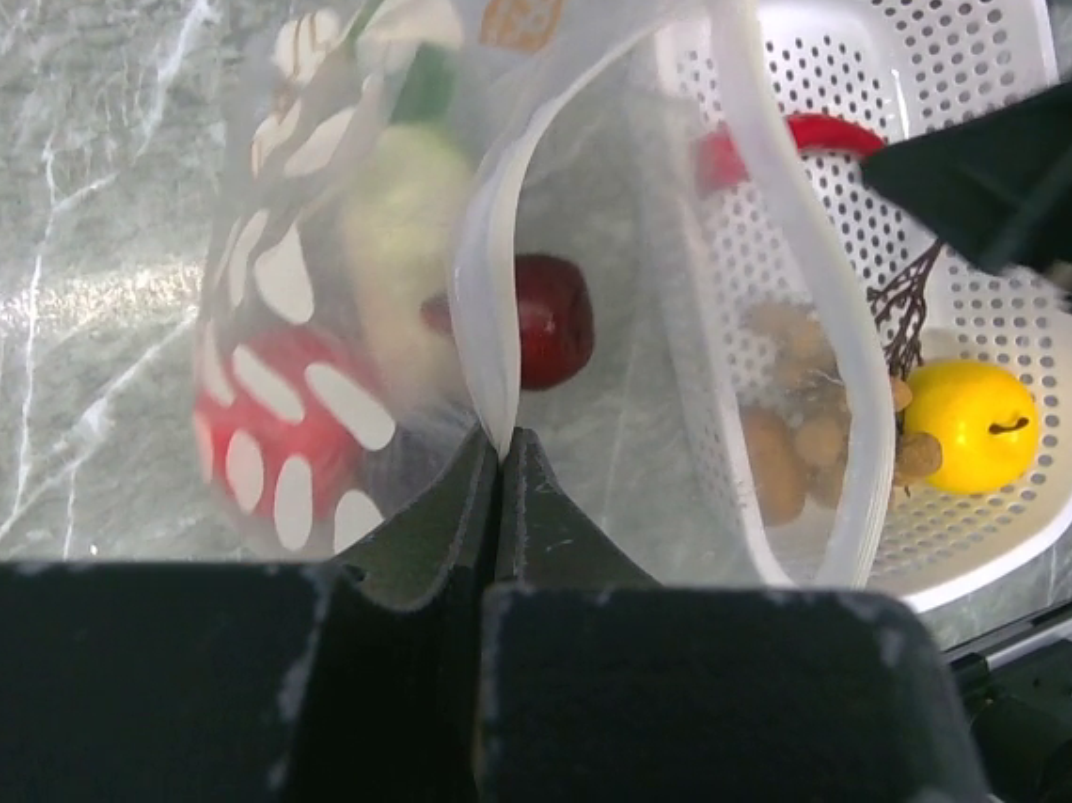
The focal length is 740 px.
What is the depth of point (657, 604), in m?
0.033
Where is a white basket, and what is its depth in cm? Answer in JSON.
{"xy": [903, 14], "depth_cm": 43.4}
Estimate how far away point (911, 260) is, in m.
0.468
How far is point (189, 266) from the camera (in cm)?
33.8
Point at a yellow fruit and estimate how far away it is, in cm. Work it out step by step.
Location: (975, 407)
Edges: (972, 362), (972, 493)
Span in the image = 493 - 362 = 131 px
Real span ≈ 7.5 cm
Distance from the camera = focal length · real span / span in the image = 740 · 7.5 / 131 = 42.4 cm
